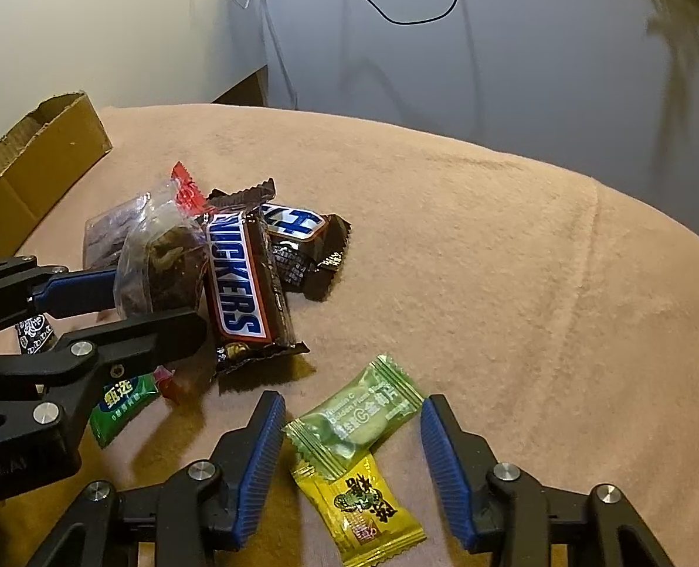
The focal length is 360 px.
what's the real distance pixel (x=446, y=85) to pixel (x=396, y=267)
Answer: 54.2 centimetres or so.
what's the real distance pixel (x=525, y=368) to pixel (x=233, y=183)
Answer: 18.1 centimetres or so.
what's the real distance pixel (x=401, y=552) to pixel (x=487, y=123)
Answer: 64.8 centimetres or so.
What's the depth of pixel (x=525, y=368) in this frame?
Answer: About 12.4 centimetres.
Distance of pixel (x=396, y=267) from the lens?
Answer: Looks like 15.7 centimetres.
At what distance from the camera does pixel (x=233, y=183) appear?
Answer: Roughly 20.2 centimetres from the viewpoint.
